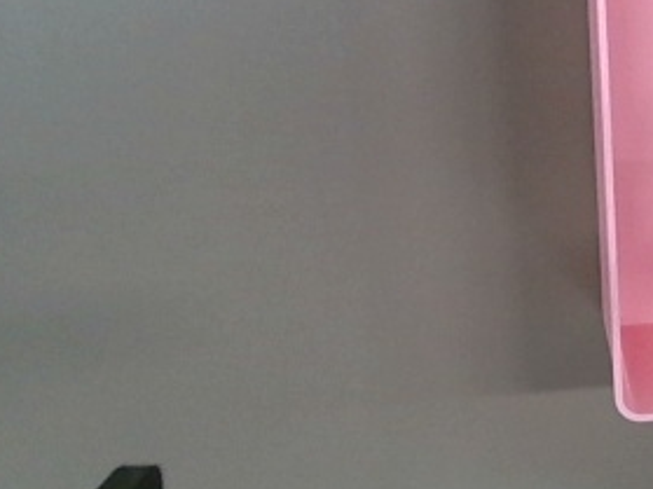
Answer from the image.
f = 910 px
What distance separates the spot at pixel (x=211, y=139) from the camera? In m, please.
Answer:
0.562 meters
What's the range from the camera to the spot at pixel (x=249, y=134)? In m, please.
Answer:
0.557 meters
What's the distance to the spot at pixel (x=71, y=478) from the camera position? In m, please.
Answer:
0.653 meters
How far away from the viewer does the spot at pixel (x=623, y=160) sit? In m, please.
Answer:
0.529 meters
camera to the spot at pixel (x=399, y=317) distance pls
In m, please.
Answer:
0.583 meters
Say the depth of the spot at pixel (x=576, y=148). In m, please.
Answer:
0.531 meters
From this vantage point, how far off is the spot at pixel (x=366, y=345)? In m, please.
Answer:
0.593 meters
